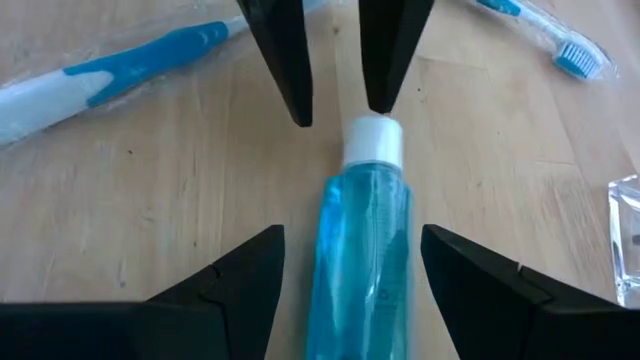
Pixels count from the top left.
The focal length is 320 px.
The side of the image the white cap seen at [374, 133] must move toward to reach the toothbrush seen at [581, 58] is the right.
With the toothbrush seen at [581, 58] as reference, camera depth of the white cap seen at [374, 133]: closer.
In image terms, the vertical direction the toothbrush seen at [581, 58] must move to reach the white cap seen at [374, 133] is down.
